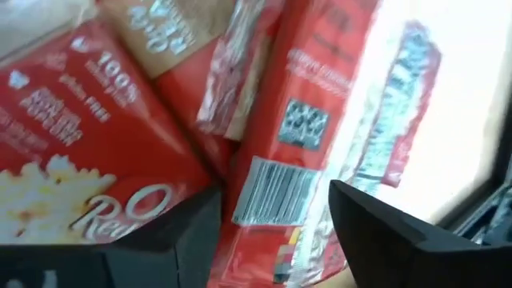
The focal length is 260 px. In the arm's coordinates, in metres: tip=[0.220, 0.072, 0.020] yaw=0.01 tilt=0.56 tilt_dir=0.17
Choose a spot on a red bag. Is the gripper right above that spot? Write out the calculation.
Red bag: at (279, 160)
Spot straight below the gripper: (277, 188)
Offset right in the picture ≈ 0.001 m
Offset up in the picture ≈ 0.012 m
Picture right, in the arm's axes = (cos(yaw), sin(yaw)) = (cos(0.01), sin(0.01)) = (1.000, 0.010)
Picture up, in the arm's axes = (-sin(yaw), cos(yaw)) = (-0.010, 1.000)
Move = offset right × picture right + offset up × picture up = 0.001 × (1.000, 0.010) + 0.012 × (-0.010, 1.000) = (0.001, 0.012) m
Target = tip + move = (0.220, 0.072) + (0.001, 0.012) = (0.221, 0.084) m
Distance to move = √(0.001² + 0.012²) = 0.012 m
Lined up (within 0.02 m)? 0.012 < 0.02, so yes
